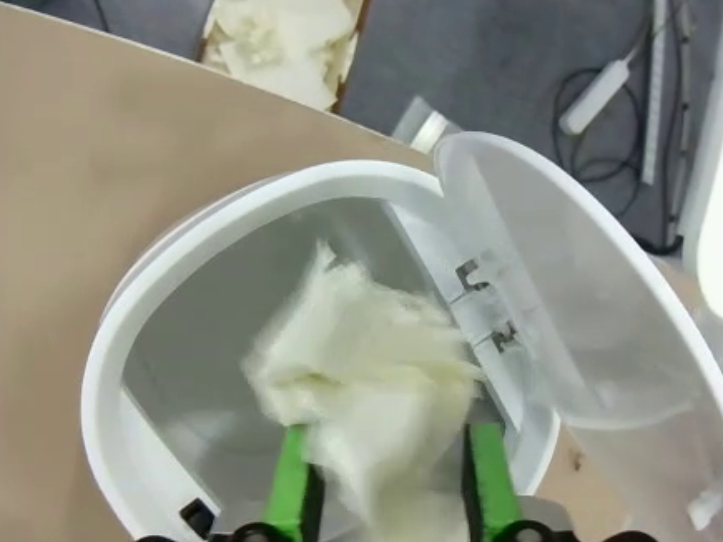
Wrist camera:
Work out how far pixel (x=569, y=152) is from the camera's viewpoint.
Maybe 1.36m.
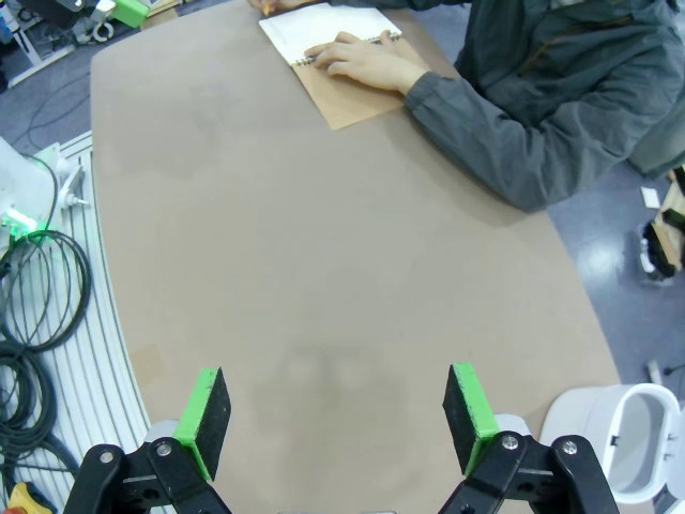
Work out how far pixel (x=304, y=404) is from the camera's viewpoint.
Maybe 0.42m.
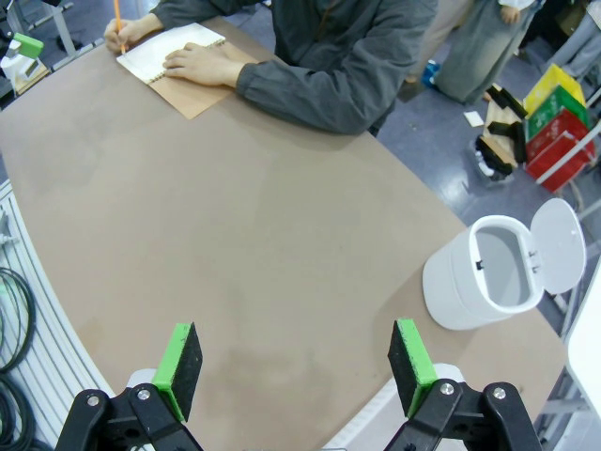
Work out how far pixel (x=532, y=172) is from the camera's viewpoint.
Maybe 1.83m.
